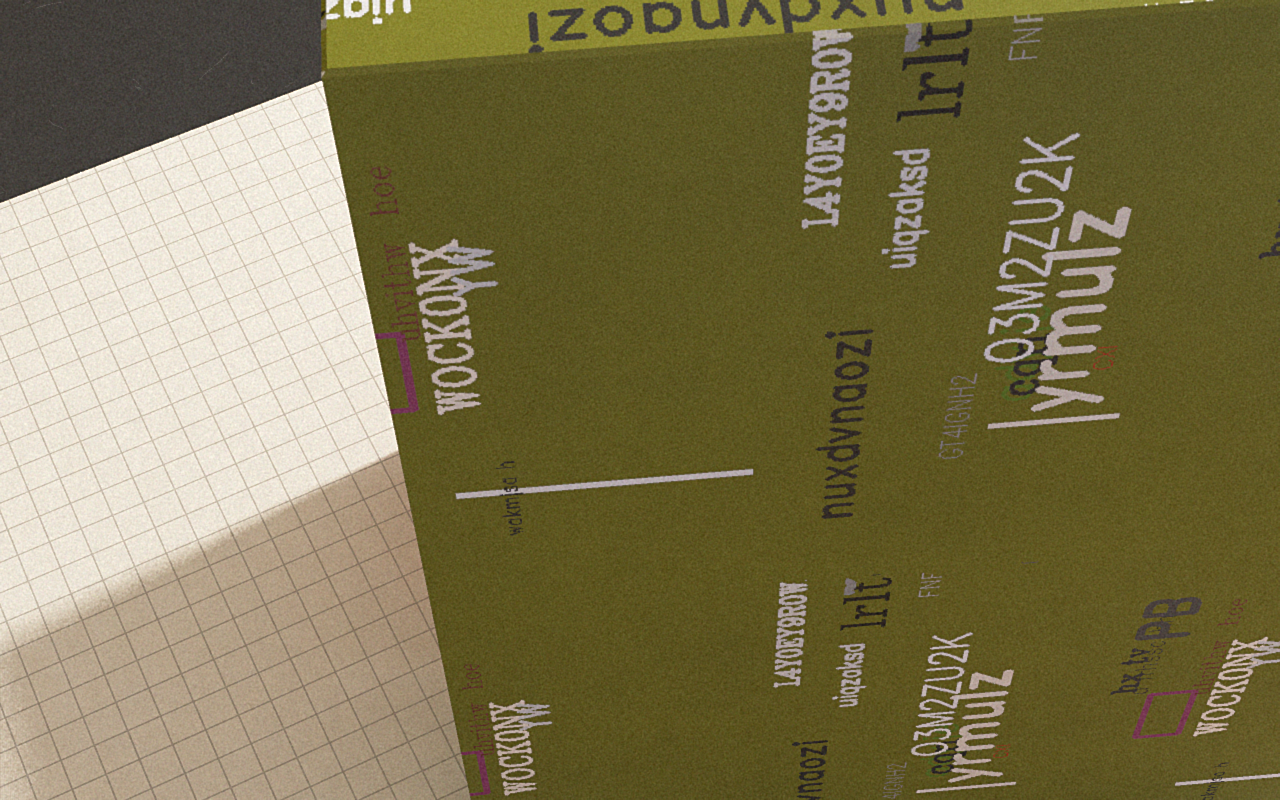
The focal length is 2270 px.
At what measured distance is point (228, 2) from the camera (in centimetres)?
165.8

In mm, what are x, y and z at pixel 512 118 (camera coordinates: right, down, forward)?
(-17, -37, 295)

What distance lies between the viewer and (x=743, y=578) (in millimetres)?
403

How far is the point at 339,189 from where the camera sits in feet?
2.080

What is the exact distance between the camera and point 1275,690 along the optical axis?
460 mm

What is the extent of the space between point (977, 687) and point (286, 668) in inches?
7.28

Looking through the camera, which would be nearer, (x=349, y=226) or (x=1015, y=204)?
(x=1015, y=204)

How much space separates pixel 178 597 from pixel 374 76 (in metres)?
0.302

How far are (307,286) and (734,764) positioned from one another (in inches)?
8.35

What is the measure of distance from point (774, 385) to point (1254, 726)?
6.98 inches

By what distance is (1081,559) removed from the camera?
40.7 centimetres

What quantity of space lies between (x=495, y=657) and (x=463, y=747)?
3.8 cm

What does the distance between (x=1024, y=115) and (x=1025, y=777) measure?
0.725 feet

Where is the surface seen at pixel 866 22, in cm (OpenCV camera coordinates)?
(2.9, -4.8, 28.8)

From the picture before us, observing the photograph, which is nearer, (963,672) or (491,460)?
(491,460)

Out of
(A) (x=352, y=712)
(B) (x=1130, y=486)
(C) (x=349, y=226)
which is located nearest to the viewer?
(B) (x=1130, y=486)

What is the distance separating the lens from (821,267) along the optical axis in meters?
0.328

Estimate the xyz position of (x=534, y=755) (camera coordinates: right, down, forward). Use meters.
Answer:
(-0.021, 0.072, 0.457)

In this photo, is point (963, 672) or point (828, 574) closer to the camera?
point (828, 574)

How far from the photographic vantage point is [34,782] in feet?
1.760

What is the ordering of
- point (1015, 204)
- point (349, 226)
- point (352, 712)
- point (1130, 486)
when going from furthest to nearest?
point (349, 226) → point (352, 712) → point (1130, 486) → point (1015, 204)

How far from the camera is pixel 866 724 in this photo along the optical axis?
1.502ft

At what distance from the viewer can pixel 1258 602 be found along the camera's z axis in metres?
0.427
